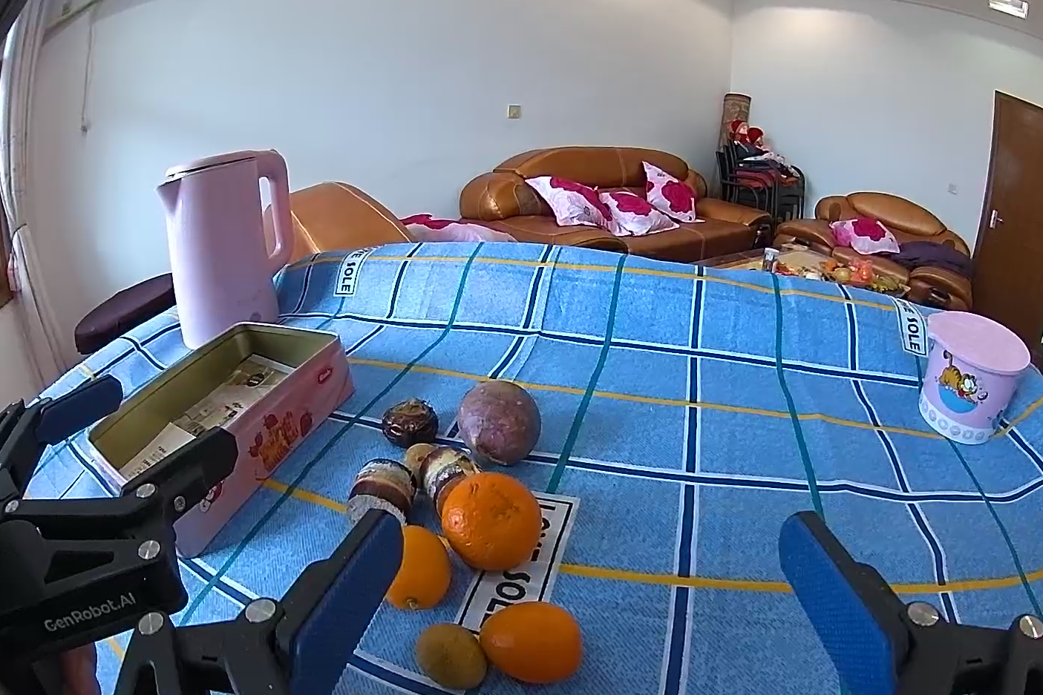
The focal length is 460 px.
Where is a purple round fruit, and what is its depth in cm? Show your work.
Location: (499, 422)
Endpoints: (458, 410), (541, 433)
Span in the image = sqrt((541 - 458)^2 + (433 - 410)^2) = 86 px
Actual span: about 4.9 cm
Depth = focal length * actual span / span in the image = 460 * 4.9 / 86 = 26.2 cm
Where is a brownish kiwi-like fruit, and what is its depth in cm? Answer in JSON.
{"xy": [450, 655], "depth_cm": 14.3}
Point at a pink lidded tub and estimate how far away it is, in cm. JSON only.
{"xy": [971, 382], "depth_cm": 26.6}
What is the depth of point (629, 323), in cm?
41.2
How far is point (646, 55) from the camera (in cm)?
286.5
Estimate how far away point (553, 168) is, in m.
2.47
